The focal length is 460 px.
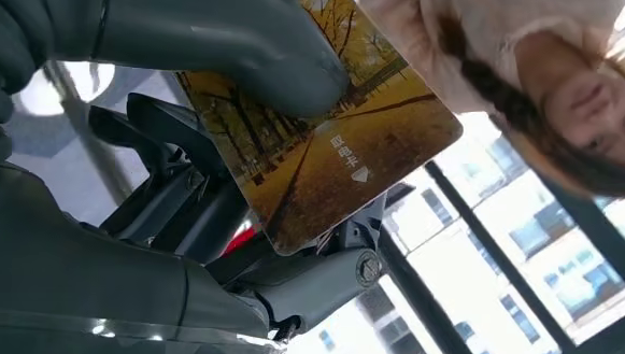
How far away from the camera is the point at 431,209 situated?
333.0 centimetres

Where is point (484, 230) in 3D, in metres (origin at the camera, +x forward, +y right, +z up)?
(3.183, 1.197, -0.373)

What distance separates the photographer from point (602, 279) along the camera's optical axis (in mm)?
2892

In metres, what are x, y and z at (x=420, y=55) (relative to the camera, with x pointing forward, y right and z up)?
(0.853, 0.202, 0.228)

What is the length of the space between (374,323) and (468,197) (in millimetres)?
1100

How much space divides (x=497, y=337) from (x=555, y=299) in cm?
44.9

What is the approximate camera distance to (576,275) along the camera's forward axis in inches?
116.09

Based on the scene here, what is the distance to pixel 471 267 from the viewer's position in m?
3.17

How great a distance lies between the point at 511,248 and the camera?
3106 millimetres

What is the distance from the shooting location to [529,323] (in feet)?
9.81

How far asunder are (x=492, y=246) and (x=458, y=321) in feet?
1.82

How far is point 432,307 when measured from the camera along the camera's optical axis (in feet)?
10.38

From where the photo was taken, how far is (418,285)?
10.549 ft

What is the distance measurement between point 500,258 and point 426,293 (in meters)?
0.56

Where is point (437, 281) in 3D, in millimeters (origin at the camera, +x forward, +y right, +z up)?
(3233, 876, -729)

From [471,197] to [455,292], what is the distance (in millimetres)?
666

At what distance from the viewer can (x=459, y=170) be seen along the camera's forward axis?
10.815 feet
